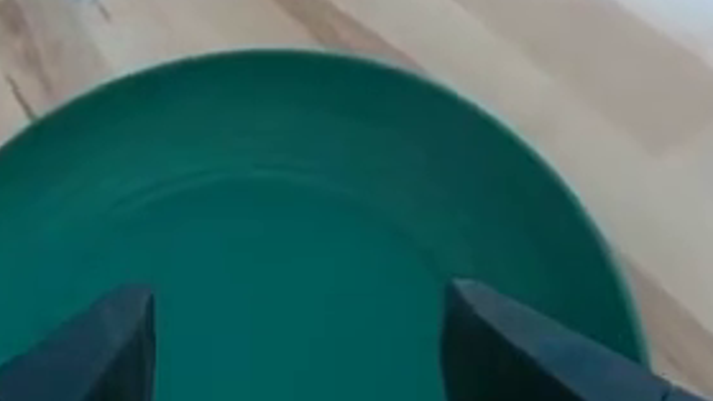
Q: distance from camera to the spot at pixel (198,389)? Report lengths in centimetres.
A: about 27.0 cm
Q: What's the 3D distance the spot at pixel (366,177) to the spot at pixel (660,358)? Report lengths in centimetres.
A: about 10.7 cm
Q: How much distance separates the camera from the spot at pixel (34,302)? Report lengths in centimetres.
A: about 29.2 cm
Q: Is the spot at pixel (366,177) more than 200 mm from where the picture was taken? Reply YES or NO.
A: YES
